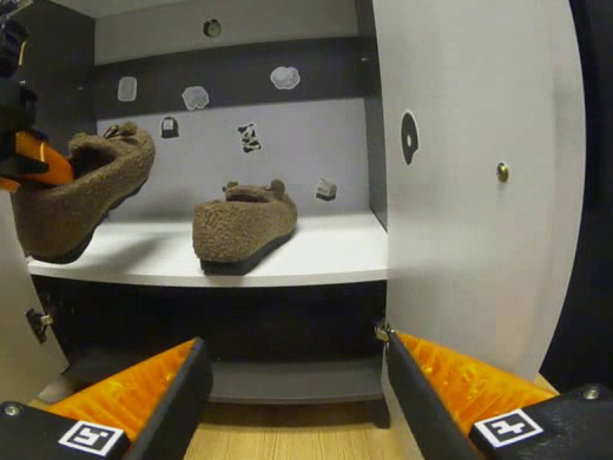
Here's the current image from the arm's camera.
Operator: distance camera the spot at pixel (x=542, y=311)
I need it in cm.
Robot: Estimated at 12.3 cm.
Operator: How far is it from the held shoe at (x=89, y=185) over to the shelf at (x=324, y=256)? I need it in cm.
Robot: It comes to 28.0 cm.
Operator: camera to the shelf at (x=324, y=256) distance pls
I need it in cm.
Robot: 45.6 cm or so.
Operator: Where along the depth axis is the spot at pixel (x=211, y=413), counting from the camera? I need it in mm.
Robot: Roughly 549 mm from the viewpoint.
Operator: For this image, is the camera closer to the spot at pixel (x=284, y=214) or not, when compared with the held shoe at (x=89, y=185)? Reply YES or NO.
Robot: NO
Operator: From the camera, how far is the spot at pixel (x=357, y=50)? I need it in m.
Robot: Approximately 0.578 m.
